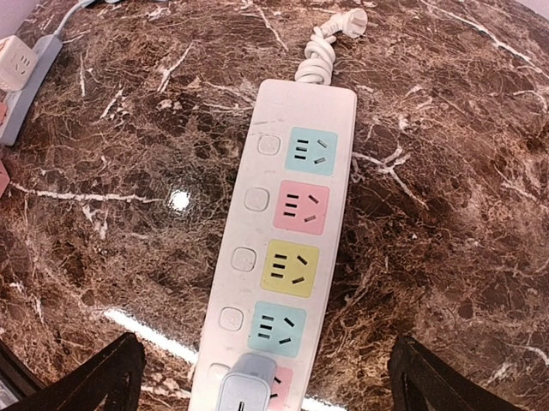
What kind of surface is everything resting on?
A shiny brown marble-patterned surface with pale veins
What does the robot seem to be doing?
It seems to be plugging something into a power strip or unplugging it.
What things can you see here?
There is a white power strip with colourful sockets and a coiled white cord, a pale plug at its near end, part of another strip at the upper left, and dark gripper tips at the lower edges.
How far is the point at [407, 89] from where the picture was taken?
It's 241 mm away.
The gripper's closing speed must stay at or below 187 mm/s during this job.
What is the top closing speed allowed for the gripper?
The gripper may close at up to 187 mm/s.
Tell me whether the point at [298, 20] is closer to the camera than the pale blue-grey plug at [244, 386].
No.
Measure how far the point at [350, 43] and the pale blue-grey plug at [244, 386] are from each other.
It's about 305 mm.
What's the 3D distance the point at [319, 108] to the point at [427, 381]?
Roughly 192 mm in a straight line.
